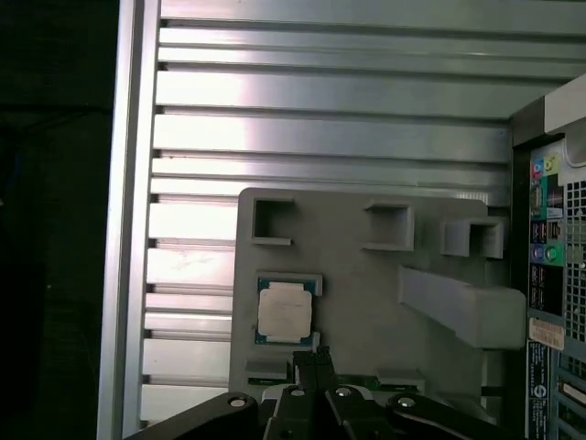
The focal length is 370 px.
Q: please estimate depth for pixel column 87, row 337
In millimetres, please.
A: 1153 mm
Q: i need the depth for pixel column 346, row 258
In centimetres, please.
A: 31.4 cm
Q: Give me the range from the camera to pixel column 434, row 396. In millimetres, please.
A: 309 mm
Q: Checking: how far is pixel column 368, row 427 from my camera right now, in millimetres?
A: 91 mm
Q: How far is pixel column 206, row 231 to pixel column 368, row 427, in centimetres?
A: 25.3 cm
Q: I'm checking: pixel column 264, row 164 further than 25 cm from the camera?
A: Yes
